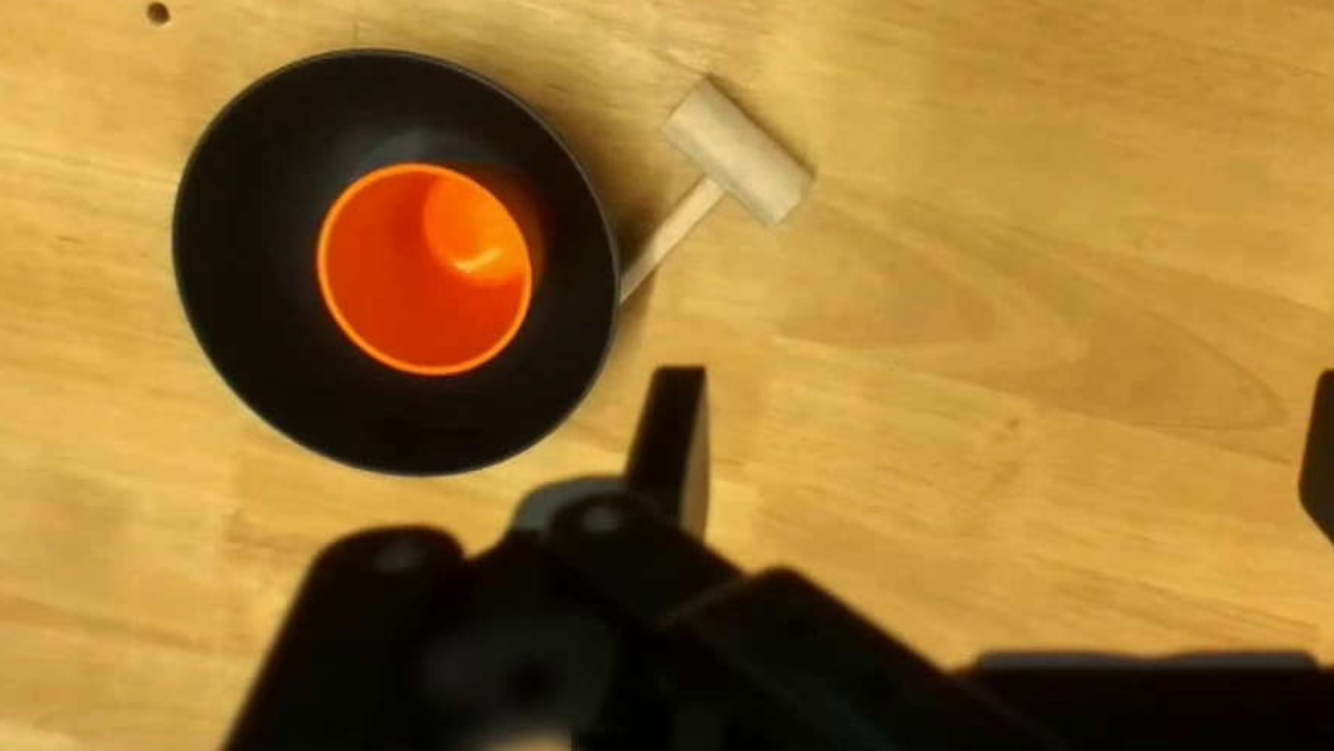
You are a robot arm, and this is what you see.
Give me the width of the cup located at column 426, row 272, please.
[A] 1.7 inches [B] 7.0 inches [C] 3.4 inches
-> [C]
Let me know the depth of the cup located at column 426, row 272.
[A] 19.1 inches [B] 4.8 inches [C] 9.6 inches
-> [A]
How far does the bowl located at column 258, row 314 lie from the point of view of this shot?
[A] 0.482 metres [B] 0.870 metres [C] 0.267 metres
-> [A]
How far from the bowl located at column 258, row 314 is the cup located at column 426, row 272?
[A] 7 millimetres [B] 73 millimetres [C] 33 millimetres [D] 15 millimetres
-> [B]
